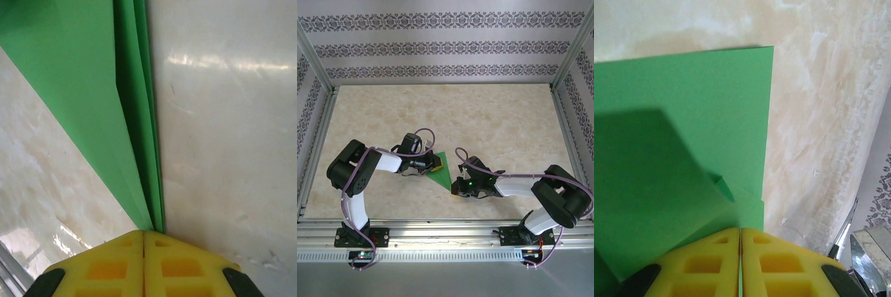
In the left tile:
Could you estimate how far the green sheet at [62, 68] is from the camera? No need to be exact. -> 10 centimeters
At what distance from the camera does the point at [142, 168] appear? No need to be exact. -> 8 centimeters
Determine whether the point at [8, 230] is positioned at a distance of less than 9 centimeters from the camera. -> no
